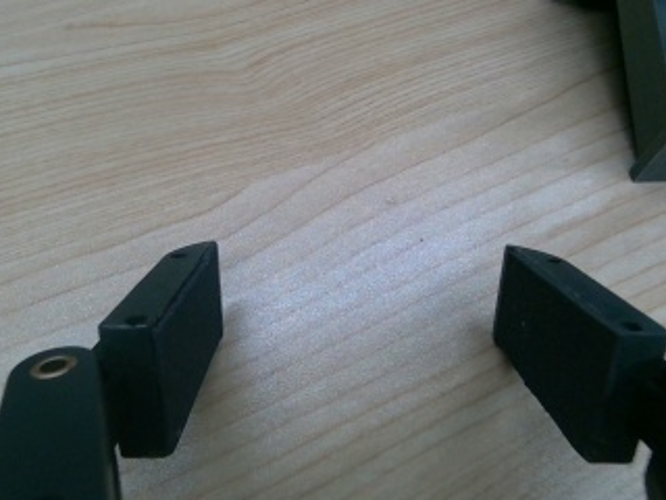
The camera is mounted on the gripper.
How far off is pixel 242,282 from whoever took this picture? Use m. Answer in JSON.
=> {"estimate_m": 0.119}
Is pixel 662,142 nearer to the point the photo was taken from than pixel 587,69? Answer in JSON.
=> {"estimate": true}
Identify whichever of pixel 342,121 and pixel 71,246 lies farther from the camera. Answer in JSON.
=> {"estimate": "pixel 342,121"}
